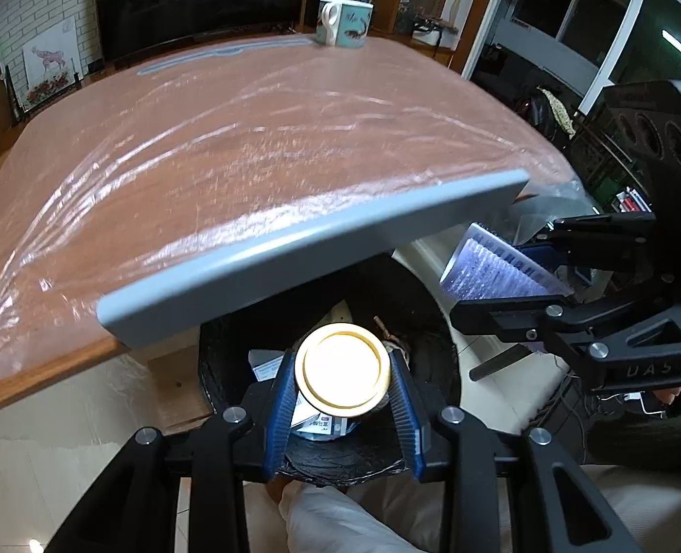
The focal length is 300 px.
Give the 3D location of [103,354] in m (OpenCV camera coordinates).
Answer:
(-0.118, 0.037, 0.110)

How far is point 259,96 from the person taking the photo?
0.23 m

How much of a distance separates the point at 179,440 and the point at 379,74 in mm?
402

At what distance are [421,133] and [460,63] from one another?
107.49 inches

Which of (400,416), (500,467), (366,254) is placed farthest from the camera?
(366,254)

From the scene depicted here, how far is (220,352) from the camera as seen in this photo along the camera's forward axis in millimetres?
250

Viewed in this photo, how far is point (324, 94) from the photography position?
0.25 m

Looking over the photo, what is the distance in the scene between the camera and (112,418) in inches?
15.52

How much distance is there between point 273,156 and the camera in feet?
0.61

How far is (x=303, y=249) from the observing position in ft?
0.43

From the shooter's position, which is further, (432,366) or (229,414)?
(432,366)

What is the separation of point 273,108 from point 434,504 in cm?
48.8

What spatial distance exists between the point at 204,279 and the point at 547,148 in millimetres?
416

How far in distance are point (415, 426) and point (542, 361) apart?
4.151 feet

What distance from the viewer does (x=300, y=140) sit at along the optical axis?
0.655 feet

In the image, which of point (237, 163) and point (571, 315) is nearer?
point (571, 315)

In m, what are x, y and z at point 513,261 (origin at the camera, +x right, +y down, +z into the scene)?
(0.083, -0.008, 0.127)

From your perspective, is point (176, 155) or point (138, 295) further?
point (176, 155)

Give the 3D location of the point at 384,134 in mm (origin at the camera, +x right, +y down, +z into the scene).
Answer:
(35, -115, 222)

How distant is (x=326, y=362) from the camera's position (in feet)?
0.34

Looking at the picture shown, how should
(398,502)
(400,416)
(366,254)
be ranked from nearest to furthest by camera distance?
1. (400,416)
2. (366,254)
3. (398,502)

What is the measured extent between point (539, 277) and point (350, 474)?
19.7cm

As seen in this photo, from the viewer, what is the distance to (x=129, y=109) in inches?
8.45
